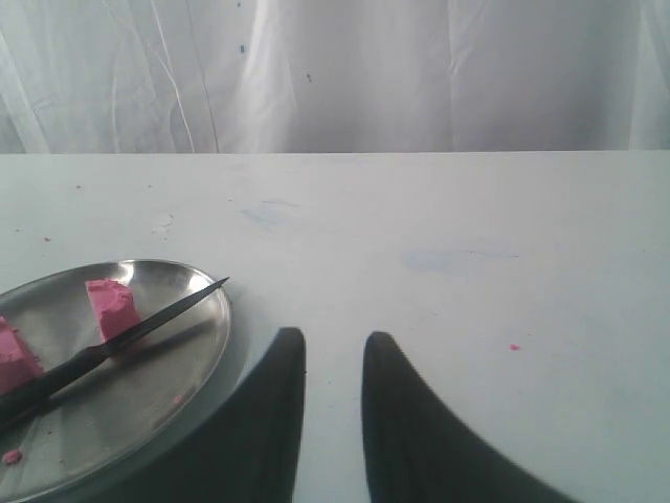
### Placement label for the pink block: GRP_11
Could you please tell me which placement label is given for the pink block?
The placement label given for the pink block is GRP_11.

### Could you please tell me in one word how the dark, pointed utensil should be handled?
Carefully

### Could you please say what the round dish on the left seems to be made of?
It seems to be made of shiny metal.

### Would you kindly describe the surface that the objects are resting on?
A white tabletop

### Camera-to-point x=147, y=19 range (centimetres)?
76.6 cm

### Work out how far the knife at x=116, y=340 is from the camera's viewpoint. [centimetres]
40.3 cm

